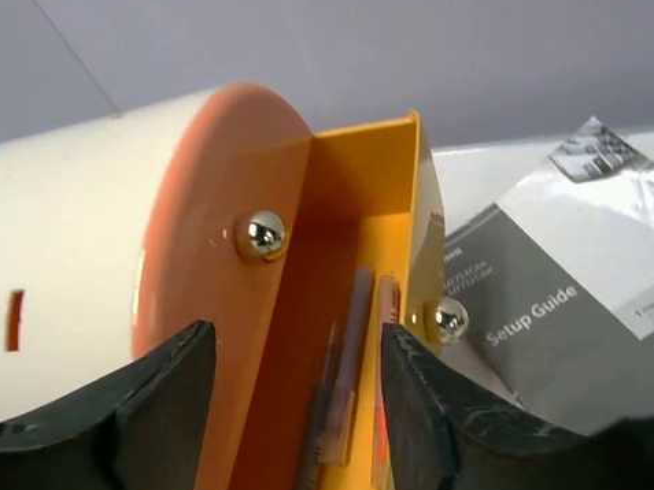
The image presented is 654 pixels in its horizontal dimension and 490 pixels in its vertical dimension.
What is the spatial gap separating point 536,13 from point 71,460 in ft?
1.610

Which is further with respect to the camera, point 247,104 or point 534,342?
point 534,342

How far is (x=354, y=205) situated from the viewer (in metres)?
0.353

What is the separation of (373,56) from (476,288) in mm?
242

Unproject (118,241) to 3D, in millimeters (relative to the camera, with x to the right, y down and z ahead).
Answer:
(-71, -1, 181)

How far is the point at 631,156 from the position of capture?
397 mm

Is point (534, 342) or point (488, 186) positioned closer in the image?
point (534, 342)

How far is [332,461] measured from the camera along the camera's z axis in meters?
0.253

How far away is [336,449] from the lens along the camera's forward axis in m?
0.256

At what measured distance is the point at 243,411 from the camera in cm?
20.9

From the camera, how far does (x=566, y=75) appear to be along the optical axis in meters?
0.491

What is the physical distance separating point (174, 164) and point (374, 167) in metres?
0.155

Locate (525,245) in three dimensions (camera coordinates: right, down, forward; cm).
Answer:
(15.1, 0.1, 41.2)

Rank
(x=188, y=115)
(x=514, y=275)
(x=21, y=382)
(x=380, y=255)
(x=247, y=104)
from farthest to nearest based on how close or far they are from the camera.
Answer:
(x=514, y=275) → (x=380, y=255) → (x=247, y=104) → (x=188, y=115) → (x=21, y=382)

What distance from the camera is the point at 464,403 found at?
87 millimetres

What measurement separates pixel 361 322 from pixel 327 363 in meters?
0.031

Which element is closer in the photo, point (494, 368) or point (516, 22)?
point (494, 368)

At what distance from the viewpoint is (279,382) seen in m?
0.298

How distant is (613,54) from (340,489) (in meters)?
0.427

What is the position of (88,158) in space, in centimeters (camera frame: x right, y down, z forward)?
(-9.8, -3.6, 22.0)

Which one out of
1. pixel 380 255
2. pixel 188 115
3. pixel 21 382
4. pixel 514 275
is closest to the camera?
pixel 21 382

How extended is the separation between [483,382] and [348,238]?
5.41 inches

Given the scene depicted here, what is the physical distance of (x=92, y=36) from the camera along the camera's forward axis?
0.547 m
